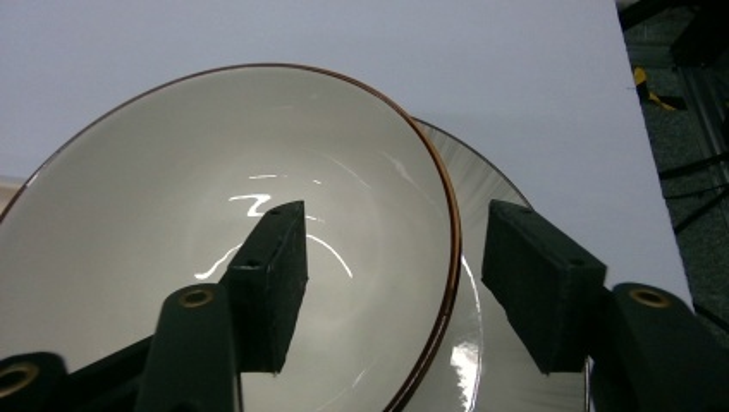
### Locate a bowl and estimate the distance from the camera (centimeters).
[214, 224], 14 cm

### At which pixel can you see a plate, and how far away, in centimeters?
[480, 342], 13 cm

### the depth at the spot at pixel [497, 172]? Round it.
14 cm

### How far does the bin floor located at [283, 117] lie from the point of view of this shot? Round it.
Not in the image

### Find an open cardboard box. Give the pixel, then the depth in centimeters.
Not in frame

